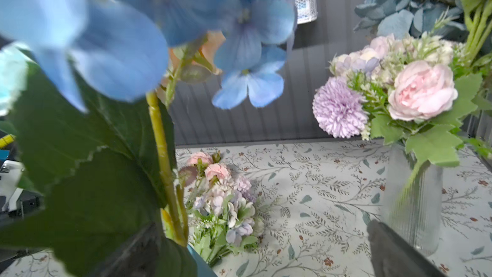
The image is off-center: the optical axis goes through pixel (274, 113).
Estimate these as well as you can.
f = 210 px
Operator: Write the position of the vase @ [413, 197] relative to the camera as x, y, z, in cm, using the axes x forward, y left, z up.
Robot: 31.5, -21.9, -11.8
Operator: Express the location of the big green leaf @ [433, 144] relative to the camera as a 3D vector in cm, with the axes being x forward, y left, z up.
Robot: 20.8, -16.5, -2.9
